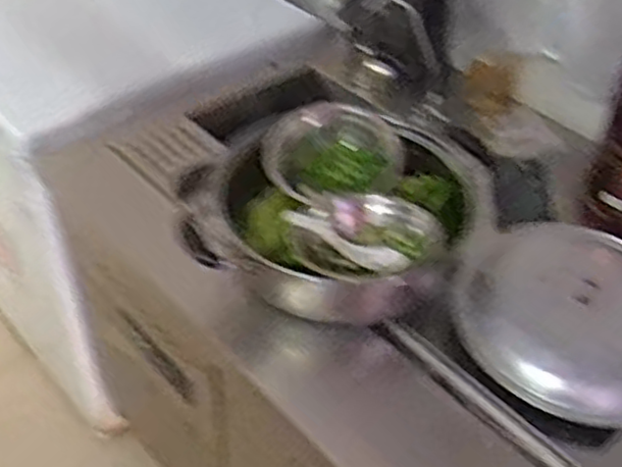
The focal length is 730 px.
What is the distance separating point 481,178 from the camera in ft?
3.378

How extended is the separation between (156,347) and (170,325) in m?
0.091

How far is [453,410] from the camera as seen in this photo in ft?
2.664

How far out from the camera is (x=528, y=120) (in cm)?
123.2

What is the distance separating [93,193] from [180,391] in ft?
1.045

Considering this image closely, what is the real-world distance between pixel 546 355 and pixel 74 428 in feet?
3.967

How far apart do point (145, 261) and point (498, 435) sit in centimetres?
51.8

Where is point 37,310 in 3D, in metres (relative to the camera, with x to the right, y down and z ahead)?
(-0.716, 0.201, 1.957)

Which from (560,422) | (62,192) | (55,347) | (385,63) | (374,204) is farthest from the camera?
(55,347)

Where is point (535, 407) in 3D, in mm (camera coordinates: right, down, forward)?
(247, 191, 801)

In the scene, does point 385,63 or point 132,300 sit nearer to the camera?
point 132,300

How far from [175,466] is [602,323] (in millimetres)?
795

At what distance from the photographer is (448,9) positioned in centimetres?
126.9

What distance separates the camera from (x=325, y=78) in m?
1.277

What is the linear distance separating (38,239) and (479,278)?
2.635 ft

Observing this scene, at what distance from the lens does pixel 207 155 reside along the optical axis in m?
1.123

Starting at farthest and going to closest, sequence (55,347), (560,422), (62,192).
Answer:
(55,347), (62,192), (560,422)

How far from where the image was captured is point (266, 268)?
79.1 centimetres

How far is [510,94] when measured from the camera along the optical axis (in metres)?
1.209

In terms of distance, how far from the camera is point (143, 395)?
4.056ft

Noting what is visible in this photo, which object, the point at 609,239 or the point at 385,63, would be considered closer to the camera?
the point at 609,239

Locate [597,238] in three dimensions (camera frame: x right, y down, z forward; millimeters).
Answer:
(374, 6, 947)

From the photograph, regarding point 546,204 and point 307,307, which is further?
point 546,204
